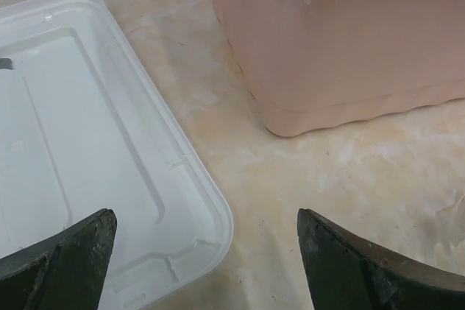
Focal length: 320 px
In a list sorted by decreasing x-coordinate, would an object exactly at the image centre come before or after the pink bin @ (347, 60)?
after

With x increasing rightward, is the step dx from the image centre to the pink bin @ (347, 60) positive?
yes

